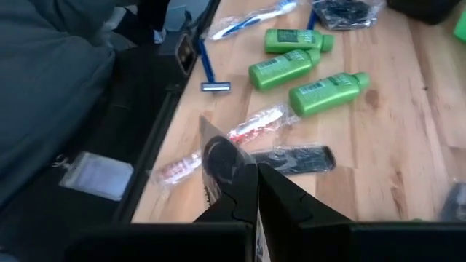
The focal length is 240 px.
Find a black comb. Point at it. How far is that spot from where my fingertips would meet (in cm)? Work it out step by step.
Where the fingertips would meet: pixel (260, 171), depth ≈ 10.9 cm
Black comb: pixel (298, 156), depth ≈ 26.6 cm
Ahead = object depth - fingertip depth = 26.6 - 10.9 = 15.7 cm
Right of the fingertips ≈ 5.9 cm
Down from the fingertips ≈ 1.0 cm
Total distance = sqrt(ahead^2 + right^2 + down^2) = sqrt(15.7^2 + 5.9^2 + 1.0^2) = 16.8 cm
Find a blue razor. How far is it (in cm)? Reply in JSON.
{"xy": [207, 73], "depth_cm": 34.5}
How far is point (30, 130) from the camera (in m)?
0.380
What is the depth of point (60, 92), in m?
0.418
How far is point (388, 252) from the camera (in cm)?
3.6
